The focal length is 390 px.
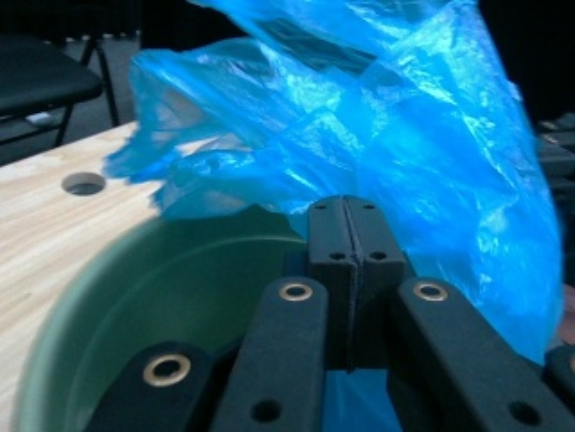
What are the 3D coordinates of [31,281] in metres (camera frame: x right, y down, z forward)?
(-0.246, 0.063, 0.381)

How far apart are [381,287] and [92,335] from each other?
14.9 centimetres

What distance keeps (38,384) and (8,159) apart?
4.872 ft

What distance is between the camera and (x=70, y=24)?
2019 millimetres

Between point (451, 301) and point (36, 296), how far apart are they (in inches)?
15.97

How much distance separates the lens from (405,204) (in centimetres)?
12.3

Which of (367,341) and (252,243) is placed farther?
(252,243)

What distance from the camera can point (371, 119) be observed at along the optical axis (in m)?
0.14

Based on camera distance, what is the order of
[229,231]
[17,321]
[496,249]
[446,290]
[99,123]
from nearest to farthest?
[446,290], [496,249], [229,231], [17,321], [99,123]

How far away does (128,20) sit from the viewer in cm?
220.7

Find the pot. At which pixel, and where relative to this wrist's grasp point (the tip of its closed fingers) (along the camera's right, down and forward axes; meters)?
[148,296], offset (-0.091, 0.038, 0.105)

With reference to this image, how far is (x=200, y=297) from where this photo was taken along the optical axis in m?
0.25

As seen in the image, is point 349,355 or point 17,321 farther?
point 17,321

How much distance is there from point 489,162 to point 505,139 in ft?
0.04

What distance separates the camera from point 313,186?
137 millimetres

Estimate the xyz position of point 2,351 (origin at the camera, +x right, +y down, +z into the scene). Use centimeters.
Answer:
(-23.4, 11.2, 32.7)

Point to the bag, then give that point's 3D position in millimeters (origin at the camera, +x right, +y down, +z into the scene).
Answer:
(389, 135), at (36, -28, 135)

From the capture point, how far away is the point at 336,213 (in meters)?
0.10

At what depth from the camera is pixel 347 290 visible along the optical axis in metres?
0.08
